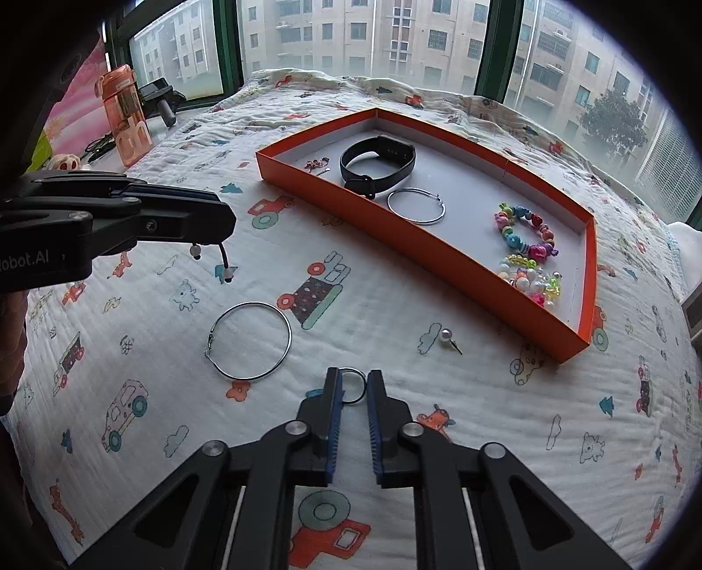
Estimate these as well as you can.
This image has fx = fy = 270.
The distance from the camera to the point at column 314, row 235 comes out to 19.1 cm.
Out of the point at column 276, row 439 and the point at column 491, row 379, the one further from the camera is the point at column 491, row 379.
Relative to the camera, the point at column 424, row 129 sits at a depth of 27.4 cm.
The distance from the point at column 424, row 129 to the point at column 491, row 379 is 29.4 cm.
